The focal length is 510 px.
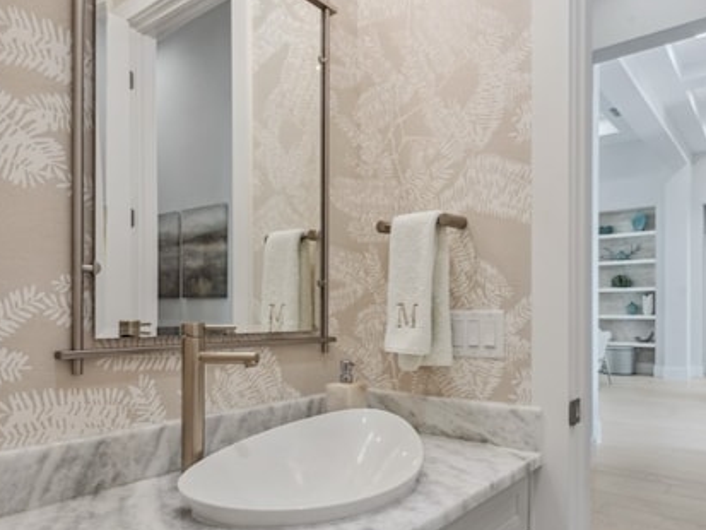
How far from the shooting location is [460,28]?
1.30 metres

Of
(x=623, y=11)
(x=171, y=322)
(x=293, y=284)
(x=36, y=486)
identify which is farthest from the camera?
(x=623, y=11)

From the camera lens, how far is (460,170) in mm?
1269

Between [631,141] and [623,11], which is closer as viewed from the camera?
[623,11]

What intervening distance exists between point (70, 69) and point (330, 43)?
696 millimetres

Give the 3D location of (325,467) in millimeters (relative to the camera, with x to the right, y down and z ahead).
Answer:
(-55, 431, 1062)

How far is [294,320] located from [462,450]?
53 centimetres

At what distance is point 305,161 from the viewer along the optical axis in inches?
54.5

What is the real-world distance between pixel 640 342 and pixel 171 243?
7.92m

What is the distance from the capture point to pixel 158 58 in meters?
1.13

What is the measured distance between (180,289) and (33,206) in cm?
30

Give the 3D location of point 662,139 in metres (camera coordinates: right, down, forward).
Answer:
(3.79, -1.52, 6.07)

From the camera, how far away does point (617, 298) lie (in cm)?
775

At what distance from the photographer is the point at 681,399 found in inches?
209

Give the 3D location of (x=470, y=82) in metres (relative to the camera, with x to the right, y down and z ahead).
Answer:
(0.29, -0.43, 1.26)

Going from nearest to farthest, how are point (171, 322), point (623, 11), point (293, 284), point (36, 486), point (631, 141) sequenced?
point (36, 486) → point (171, 322) → point (293, 284) → point (623, 11) → point (631, 141)

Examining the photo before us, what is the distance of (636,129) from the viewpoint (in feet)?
18.9

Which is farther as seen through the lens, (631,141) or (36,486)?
(631,141)

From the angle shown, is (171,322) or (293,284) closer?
(171,322)

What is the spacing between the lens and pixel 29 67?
931 mm

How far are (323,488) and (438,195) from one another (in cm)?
75

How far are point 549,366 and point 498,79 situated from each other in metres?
0.67

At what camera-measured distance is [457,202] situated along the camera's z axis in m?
1.27
